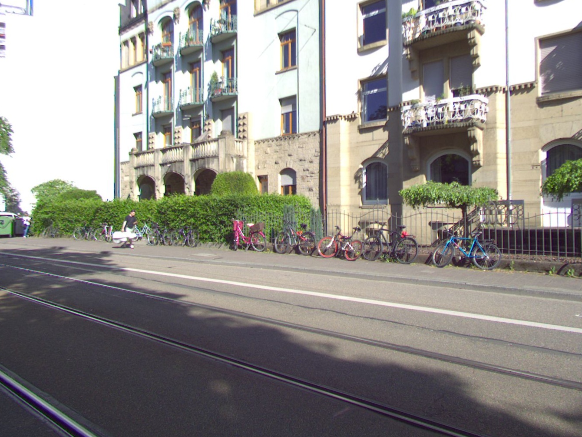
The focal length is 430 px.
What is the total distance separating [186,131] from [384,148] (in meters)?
14.0

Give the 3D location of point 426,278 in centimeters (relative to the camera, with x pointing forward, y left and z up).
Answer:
(929, -292, -124)

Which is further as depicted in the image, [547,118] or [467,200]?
[547,118]

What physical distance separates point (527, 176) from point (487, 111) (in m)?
2.70

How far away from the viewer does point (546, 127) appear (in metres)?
14.8

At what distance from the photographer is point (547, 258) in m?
10.2

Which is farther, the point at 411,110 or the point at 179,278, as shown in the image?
the point at 411,110

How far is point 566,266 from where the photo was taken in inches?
364

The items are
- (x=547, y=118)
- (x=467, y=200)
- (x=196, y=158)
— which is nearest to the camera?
(x=467, y=200)

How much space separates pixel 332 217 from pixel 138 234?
32.9 ft

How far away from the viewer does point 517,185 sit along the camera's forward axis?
15.4 m

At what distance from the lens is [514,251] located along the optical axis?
12.0 meters

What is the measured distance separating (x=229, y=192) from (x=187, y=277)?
791 centimetres

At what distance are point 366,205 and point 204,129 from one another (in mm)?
11609

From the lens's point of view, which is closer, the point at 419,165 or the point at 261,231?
the point at 261,231

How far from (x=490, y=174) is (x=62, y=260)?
15468 mm

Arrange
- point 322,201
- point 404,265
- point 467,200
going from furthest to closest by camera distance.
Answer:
point 322,201 > point 467,200 > point 404,265

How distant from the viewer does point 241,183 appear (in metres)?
18.3

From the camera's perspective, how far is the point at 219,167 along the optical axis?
75.2 ft

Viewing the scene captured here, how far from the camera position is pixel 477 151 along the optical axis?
1550 centimetres

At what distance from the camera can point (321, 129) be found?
69.0 feet

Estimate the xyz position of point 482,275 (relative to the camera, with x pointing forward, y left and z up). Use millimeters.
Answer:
(9497, -4219, -1216)

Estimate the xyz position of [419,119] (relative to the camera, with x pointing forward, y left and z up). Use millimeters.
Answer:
(17299, -5194, 3896)
